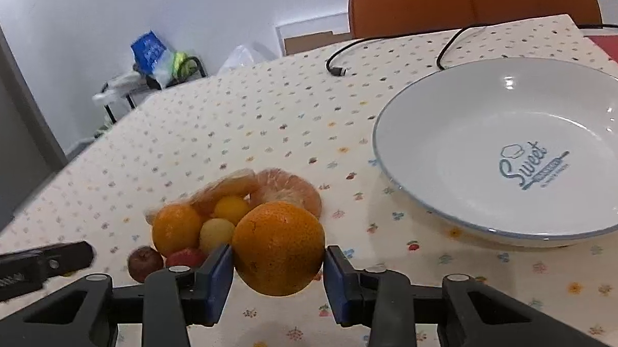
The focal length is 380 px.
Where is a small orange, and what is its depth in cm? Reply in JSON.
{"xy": [279, 239], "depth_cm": 13.0}
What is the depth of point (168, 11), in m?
1.856
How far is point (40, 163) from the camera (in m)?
2.485
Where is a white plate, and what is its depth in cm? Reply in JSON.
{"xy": [521, 151], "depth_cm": 22.5}
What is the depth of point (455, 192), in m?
0.219
